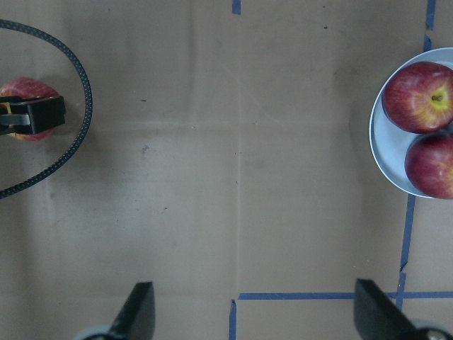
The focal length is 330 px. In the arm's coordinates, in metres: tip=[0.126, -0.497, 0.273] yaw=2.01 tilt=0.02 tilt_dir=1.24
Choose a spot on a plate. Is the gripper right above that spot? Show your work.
Plate: pixel (391, 142)
Spot straight below the gripper: (235, 190)
Gap right in the picture: about 0.197 m
Gap up in the picture: about 0.058 m
Picture right, in the arm's axes = (cos(yaw), sin(yaw)) = (cos(2.01), sin(2.01)) = (-0.425, 0.905)
Picture up, in the arm's axes = (-sin(yaw), cos(yaw)) = (-0.905, -0.425)
Move = gap right * picture right + gap up * picture up = 0.197 * (-0.425, 0.905) + 0.058 * (-0.905, -0.425) = (-0.136, 0.154) m
Target = tip + move = (0.126, -0.497) + (-0.136, 0.154) = (-0.010, -0.343) m
Distance to move = sqrt((-0.136)^2 + 0.154^2) = 0.205 m
Lined up (within 0.02 m)? 0.205 >= 0.02, so no
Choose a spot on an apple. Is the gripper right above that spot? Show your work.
Apple: pixel (417, 95)
Spot straight below the gripper: (235, 190)
Gap right in the picture: about 0.192 m
Gap up in the picture: about 0.108 m
Picture right, in the arm's axes = (cos(yaw), sin(yaw)) = (cos(2.01), sin(2.01)) = (-0.425, 0.905)
Picture up, in the arm's axes = (-sin(yaw), cos(yaw)) = (-0.905, -0.425)
Move = gap right * picture right + gap up * picture up = 0.192 * (-0.425, 0.905) + 0.108 * (-0.905, -0.425) = (-0.179, 0.128) m
Target = tip + move = (0.126, -0.497) + (-0.179, 0.128) = (-0.053, -0.369) m
Distance to move = sqrt((-0.179)^2 + 0.128^2) = 0.220 m
Lined up (within 0.02 m)? 0.220 >= 0.02, so no
